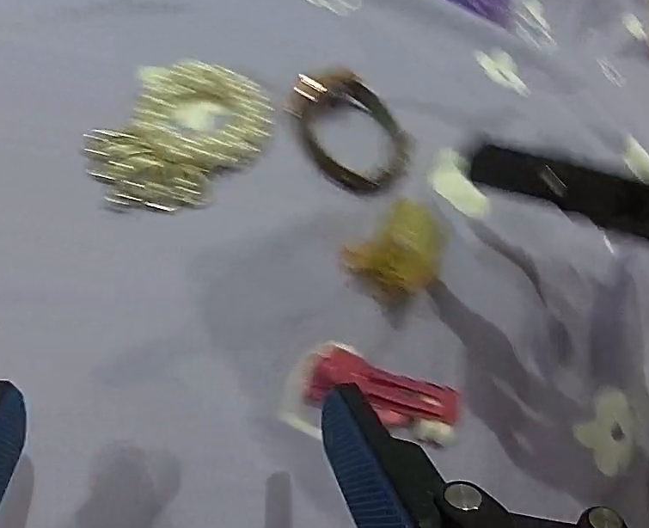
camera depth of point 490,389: 21.4 cm
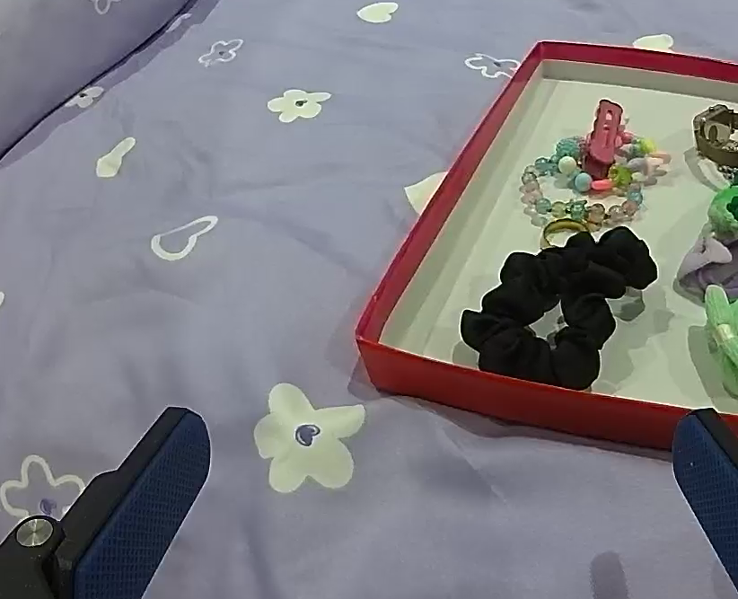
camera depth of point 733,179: 24.3 cm
